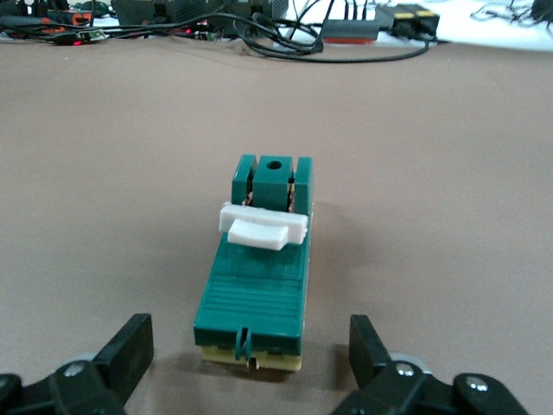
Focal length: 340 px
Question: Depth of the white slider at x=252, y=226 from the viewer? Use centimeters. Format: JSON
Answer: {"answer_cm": 14.1}

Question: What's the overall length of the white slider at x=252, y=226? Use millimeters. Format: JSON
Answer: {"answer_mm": 37}

